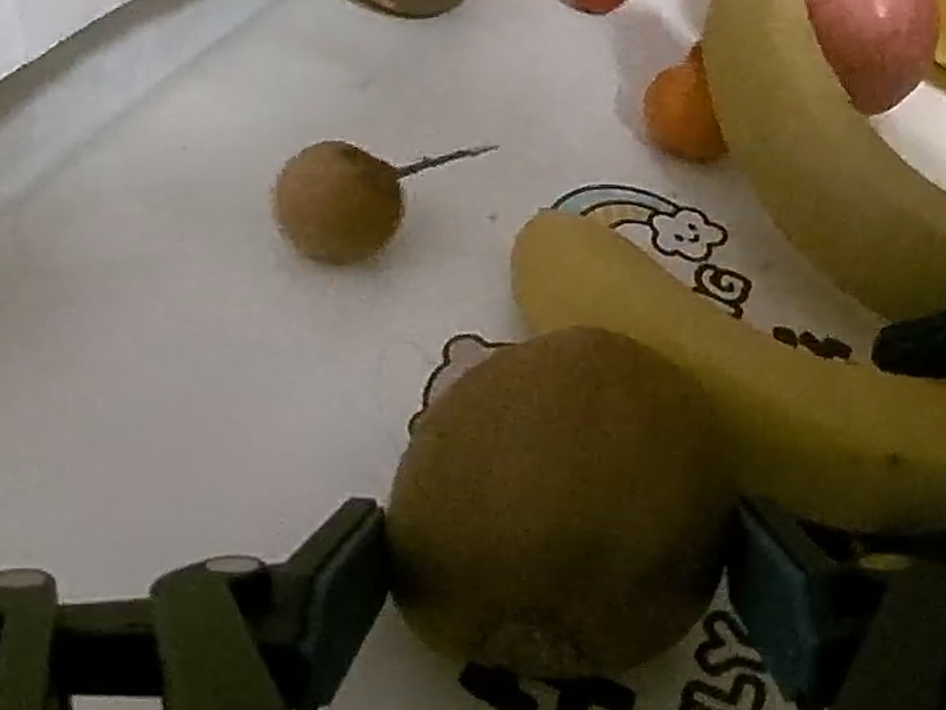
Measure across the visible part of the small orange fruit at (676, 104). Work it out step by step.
Physical size ≈ 2.9 cm
Opposite edges: (667, 68), (692, 162)
Size in the image = sqrt((692 - 667)^2 + (162 - 68)^2) = 97 px
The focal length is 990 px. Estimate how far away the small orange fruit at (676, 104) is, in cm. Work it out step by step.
Depth = focal length * physical size / size in the image = 990 * 2.9 / 97 = 29.6 cm
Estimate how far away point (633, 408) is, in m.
0.14
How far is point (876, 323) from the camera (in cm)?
25.9
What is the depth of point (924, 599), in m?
0.10
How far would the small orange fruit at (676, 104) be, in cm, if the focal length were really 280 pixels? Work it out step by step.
Depth = focal length * physical size / size in the image = 280 * 2.9 / 97 = 8.4 cm
